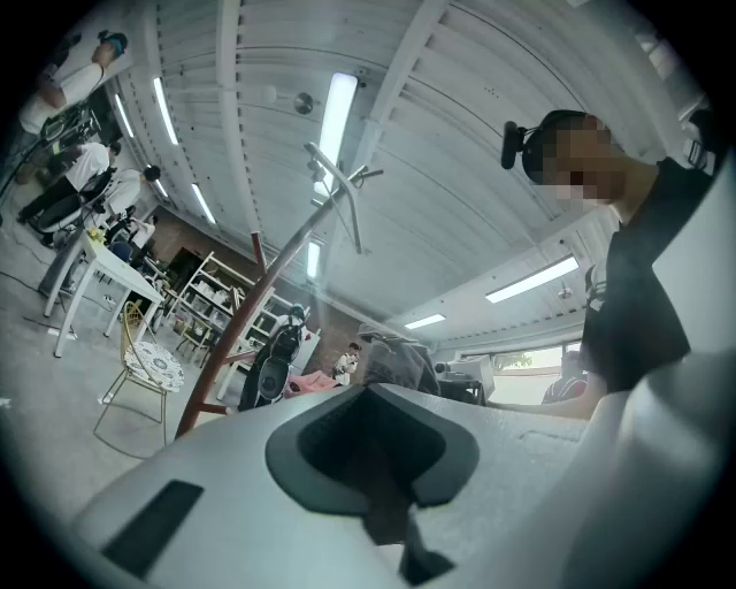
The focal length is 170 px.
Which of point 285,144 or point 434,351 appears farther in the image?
point 434,351

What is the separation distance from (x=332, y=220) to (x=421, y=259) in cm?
155.3

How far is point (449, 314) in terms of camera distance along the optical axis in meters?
3.65

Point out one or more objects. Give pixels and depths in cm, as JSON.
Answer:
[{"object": "cap", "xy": [396, 359], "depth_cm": 13.2}]

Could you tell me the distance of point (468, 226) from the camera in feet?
6.08

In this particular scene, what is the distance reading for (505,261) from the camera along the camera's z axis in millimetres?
1892

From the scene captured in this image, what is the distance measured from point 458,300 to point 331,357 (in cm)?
324.2

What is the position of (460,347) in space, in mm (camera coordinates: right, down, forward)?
(2547, 1412, 4263)

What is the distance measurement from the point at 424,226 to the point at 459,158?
3.089 feet

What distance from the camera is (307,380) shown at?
2695 millimetres

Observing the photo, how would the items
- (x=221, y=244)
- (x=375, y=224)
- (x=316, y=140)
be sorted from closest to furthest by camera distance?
(x=316, y=140), (x=375, y=224), (x=221, y=244)

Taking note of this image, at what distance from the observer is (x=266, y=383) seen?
63.73 inches

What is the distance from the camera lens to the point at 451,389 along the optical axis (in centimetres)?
20.0

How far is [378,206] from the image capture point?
2134mm

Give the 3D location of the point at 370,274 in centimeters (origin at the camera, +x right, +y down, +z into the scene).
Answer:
(9.2, -44.1, 352.6)

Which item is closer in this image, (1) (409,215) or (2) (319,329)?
(1) (409,215)

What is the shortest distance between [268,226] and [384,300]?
3234mm

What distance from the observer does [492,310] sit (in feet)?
9.53
